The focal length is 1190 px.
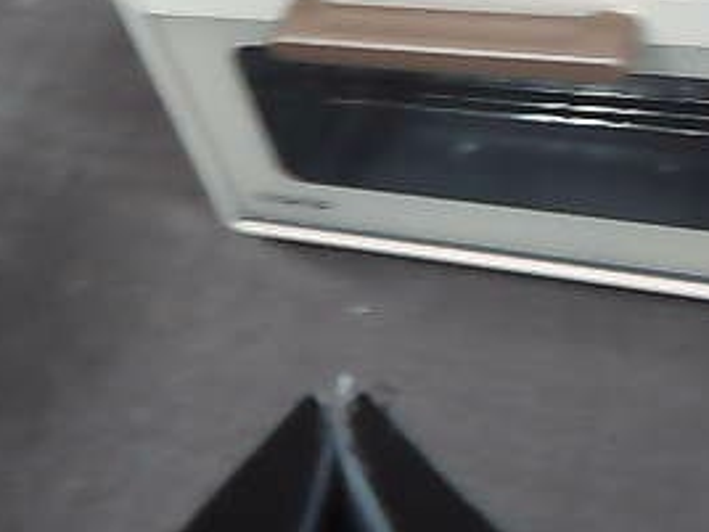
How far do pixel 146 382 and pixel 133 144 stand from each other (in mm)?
169

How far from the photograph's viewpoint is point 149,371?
1.946ft

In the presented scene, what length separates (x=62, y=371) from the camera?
1.982 feet

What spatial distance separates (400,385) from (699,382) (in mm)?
133

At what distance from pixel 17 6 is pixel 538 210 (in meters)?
0.447

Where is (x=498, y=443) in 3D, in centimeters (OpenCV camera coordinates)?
(6.3, 7.8, 53.0)

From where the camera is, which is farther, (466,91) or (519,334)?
(519,334)

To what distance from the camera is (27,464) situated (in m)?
0.574

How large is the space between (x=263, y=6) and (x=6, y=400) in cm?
25.8

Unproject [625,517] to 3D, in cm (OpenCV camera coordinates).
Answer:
(11.1, 10.3, 49.8)

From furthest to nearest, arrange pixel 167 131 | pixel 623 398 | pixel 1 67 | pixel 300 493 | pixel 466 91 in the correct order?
pixel 1 67, pixel 167 131, pixel 623 398, pixel 466 91, pixel 300 493

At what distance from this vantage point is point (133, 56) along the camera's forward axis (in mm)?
745

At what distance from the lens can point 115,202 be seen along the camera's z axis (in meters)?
0.670

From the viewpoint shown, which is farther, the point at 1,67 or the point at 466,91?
the point at 1,67

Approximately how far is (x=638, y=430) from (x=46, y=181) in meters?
0.368

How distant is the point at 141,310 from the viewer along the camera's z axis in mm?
618

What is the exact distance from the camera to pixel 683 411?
1.711 ft

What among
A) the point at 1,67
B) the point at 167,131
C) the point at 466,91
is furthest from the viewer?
the point at 1,67

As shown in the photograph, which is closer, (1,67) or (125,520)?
(125,520)

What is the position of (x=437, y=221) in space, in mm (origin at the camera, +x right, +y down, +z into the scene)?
(38, -21, 549)

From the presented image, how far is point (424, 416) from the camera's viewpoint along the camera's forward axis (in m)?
0.546

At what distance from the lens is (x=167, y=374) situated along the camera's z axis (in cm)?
59.0

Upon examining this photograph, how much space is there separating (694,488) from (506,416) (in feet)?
0.278
